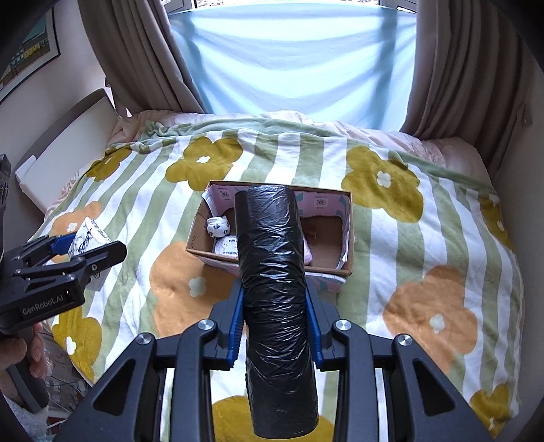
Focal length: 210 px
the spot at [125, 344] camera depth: 34 centimeters
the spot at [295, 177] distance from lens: 55 centimeters
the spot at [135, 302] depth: 40 centimeters
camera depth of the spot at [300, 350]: 9 centimeters
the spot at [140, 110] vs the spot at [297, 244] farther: the spot at [140, 110]
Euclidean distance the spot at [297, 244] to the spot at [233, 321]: 5 centimeters
